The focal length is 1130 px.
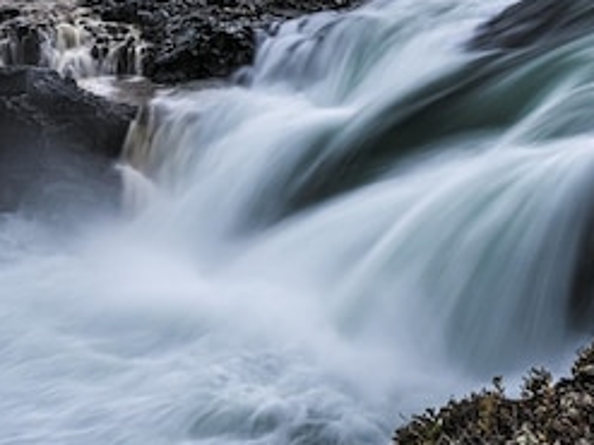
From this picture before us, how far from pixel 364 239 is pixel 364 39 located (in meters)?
4.35

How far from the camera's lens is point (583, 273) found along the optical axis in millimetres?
8336

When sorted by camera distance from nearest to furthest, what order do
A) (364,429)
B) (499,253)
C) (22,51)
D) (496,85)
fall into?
(364,429), (499,253), (496,85), (22,51)

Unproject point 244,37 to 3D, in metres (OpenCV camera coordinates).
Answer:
(-0.64, -2.24, 13.66)

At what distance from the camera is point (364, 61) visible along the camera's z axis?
43.5 ft

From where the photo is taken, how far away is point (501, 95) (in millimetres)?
11475

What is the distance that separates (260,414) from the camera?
7.72 metres

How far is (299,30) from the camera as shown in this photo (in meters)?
13.8

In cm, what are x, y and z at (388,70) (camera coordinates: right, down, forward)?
(104, -173, 1296)

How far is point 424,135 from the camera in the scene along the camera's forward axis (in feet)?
37.1

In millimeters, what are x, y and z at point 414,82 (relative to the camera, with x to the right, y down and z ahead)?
(1288, -1528, 12432)

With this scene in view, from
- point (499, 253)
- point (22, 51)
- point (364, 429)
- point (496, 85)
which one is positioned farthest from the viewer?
point (22, 51)

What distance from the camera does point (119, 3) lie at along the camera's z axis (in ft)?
48.6

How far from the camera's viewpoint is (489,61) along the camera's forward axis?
12295 millimetres

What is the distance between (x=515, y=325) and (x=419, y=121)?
3.64 metres

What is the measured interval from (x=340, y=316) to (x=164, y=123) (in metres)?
4.17

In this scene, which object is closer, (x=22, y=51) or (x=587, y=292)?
(x=587, y=292)

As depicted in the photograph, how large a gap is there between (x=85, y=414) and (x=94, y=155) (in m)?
4.66

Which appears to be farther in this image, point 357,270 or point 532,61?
point 532,61

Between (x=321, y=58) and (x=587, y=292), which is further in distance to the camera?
(x=321, y=58)

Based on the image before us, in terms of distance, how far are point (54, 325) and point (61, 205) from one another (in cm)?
244

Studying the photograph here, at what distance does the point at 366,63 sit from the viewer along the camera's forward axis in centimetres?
1323

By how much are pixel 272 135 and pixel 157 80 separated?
2.15m
